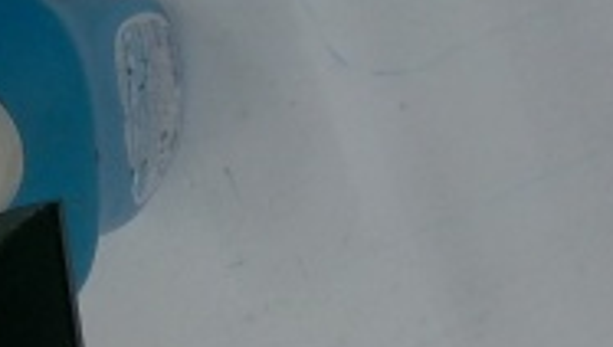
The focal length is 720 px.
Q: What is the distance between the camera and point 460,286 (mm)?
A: 343mm.
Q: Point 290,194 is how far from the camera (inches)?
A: I'd estimate 13.0in.
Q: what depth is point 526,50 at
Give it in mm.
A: Estimated at 321mm.
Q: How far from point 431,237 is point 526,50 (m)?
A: They're about 0.097m apart.
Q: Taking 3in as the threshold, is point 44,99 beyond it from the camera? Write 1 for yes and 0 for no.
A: 1
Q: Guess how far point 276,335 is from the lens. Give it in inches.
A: Maybe 13.6in.
